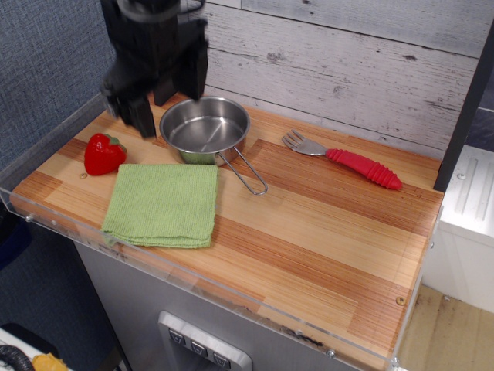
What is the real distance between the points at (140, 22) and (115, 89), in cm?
5.2
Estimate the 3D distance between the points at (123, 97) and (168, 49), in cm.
4.6
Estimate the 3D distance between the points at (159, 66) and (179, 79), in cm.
6.5
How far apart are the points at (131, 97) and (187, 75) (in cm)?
6.5
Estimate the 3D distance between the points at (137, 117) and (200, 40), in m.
0.084
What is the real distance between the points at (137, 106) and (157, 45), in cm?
4.6
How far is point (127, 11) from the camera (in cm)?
29.7
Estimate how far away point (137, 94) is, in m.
0.345
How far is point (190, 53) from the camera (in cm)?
36.9
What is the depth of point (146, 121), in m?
0.356
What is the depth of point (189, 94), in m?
0.405
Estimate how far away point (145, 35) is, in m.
0.308
